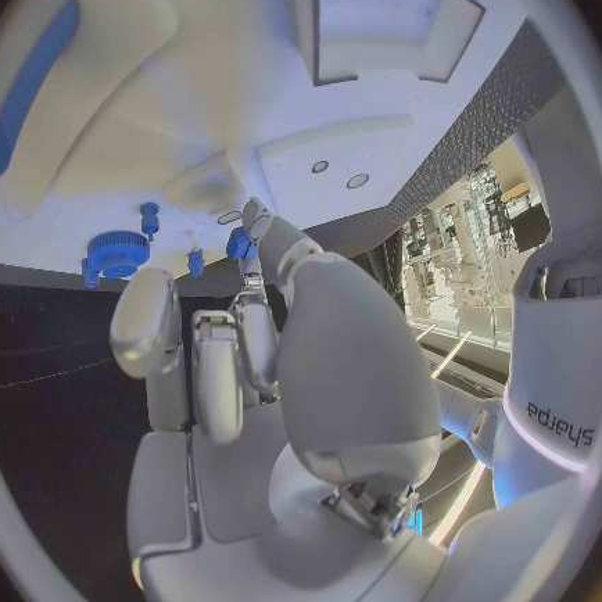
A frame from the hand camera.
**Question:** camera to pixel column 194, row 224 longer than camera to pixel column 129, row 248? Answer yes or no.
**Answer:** Yes.

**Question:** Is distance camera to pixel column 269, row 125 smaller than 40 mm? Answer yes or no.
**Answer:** No.

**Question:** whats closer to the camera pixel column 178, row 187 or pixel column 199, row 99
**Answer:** pixel column 199, row 99

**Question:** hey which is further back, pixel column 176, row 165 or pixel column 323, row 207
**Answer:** pixel column 323, row 207

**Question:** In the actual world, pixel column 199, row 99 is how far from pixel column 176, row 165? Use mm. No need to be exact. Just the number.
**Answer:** 41

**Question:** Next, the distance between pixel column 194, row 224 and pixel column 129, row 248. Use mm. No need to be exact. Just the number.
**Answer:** 63

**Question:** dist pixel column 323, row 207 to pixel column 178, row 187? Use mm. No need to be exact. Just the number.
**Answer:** 146

